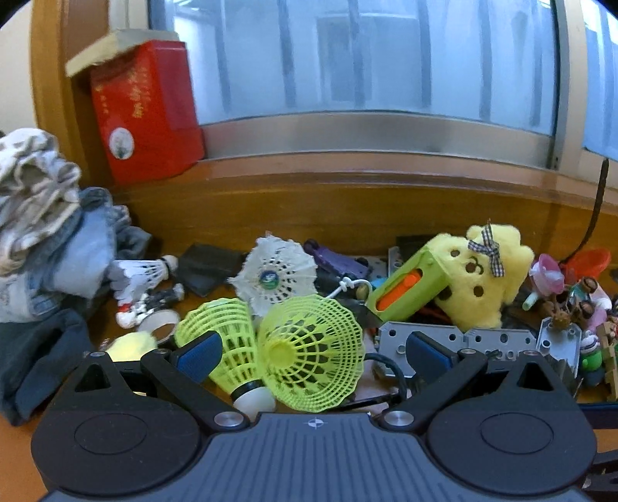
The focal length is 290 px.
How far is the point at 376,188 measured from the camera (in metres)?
0.27

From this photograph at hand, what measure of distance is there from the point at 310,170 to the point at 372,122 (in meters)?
0.14

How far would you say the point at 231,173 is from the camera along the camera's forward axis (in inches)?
12.27

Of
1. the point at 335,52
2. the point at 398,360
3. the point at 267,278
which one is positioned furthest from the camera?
the point at 335,52

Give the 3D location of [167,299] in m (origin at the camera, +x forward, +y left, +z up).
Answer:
(0.265, 0.150, -0.035)

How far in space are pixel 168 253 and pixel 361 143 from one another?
29.9cm

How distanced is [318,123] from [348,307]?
272 millimetres

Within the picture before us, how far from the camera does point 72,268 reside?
0.21 m

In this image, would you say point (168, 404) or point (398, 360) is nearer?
point (168, 404)

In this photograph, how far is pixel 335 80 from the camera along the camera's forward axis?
418mm

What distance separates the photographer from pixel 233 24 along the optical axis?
36.5 cm

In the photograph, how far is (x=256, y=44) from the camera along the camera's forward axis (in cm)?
38.9

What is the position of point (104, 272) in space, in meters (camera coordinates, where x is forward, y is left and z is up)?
(0.236, 0.212, -0.008)

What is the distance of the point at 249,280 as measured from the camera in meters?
0.21

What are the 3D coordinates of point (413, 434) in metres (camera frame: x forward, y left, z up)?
(0.053, -0.021, -0.037)

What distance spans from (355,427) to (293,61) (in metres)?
0.52

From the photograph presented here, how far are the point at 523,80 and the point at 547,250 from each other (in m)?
0.34

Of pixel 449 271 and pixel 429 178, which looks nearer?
pixel 449 271

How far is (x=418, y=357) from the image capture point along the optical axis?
116mm

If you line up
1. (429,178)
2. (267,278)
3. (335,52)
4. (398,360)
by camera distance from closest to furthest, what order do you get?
(398,360) → (267,278) → (429,178) → (335,52)

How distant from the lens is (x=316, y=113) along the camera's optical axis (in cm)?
36.7

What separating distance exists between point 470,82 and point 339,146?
284mm

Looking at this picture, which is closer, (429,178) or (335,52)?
(429,178)
